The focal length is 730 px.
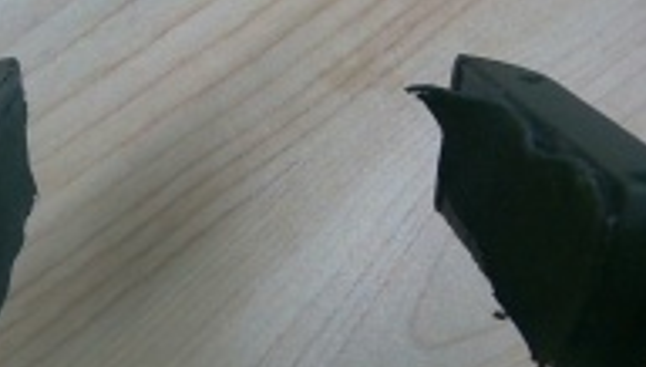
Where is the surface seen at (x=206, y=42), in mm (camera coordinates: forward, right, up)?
(153, -25, 30)

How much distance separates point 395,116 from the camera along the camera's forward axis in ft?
0.540

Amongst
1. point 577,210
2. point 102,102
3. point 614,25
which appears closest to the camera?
point 577,210

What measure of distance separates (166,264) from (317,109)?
4.6 cm

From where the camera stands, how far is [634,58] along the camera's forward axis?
182 millimetres

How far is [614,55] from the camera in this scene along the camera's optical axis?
18.1 centimetres

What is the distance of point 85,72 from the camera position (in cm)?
14.5

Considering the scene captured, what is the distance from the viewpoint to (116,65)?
0.483ft

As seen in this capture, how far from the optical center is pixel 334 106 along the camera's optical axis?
16.1 centimetres

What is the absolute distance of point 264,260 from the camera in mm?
155

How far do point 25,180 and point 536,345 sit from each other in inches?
2.78

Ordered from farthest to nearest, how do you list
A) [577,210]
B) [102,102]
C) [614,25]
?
[614,25]
[102,102]
[577,210]

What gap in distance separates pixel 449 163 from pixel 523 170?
2.2cm

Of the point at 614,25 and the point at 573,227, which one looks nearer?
the point at 573,227

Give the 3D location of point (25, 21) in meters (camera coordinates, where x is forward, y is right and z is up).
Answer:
(0.142, -0.062, 0.033)

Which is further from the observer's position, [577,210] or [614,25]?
[614,25]

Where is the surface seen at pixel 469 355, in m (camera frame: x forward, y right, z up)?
(0.167, 0.030, -0.036)

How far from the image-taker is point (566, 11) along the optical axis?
17.8 cm

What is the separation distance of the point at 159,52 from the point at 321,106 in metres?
0.037

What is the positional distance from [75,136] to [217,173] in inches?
1.20

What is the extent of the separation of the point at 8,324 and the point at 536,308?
99 mm

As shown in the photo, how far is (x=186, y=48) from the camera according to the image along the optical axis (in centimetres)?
15.2

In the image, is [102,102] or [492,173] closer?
[492,173]
